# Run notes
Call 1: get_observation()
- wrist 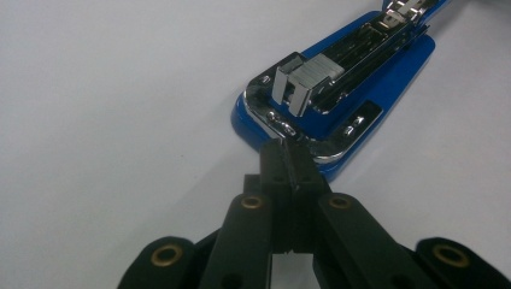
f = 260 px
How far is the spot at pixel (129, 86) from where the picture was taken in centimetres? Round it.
13
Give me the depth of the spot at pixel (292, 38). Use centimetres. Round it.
17
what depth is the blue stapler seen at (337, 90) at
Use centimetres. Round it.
11
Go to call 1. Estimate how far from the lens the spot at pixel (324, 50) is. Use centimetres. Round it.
11
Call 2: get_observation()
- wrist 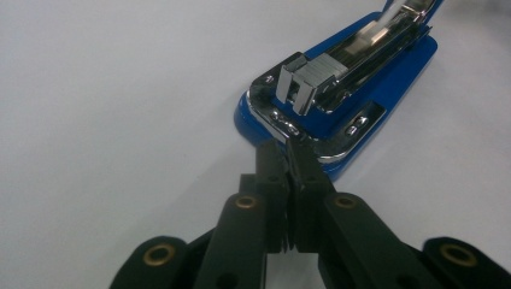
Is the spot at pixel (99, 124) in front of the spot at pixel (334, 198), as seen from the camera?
No
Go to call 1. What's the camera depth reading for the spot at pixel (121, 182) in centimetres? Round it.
11
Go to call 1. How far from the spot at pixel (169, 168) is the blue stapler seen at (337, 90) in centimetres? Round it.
8
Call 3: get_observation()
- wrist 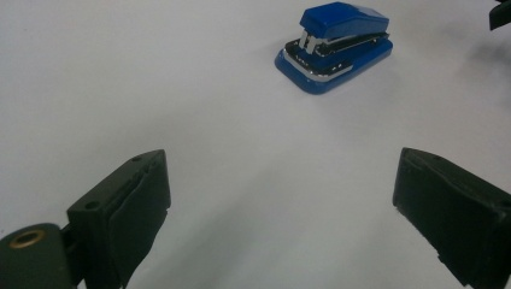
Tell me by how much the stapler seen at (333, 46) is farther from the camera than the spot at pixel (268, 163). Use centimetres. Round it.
5
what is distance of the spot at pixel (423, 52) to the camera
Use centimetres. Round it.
30
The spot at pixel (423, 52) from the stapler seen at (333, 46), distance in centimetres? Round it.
15
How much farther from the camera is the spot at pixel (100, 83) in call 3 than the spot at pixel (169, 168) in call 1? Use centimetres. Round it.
9
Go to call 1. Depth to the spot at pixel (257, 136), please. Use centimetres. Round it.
12
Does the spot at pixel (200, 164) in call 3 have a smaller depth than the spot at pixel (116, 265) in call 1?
No
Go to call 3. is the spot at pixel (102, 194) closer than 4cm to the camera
No
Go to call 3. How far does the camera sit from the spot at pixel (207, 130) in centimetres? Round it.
19
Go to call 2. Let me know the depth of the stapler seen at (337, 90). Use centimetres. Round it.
11
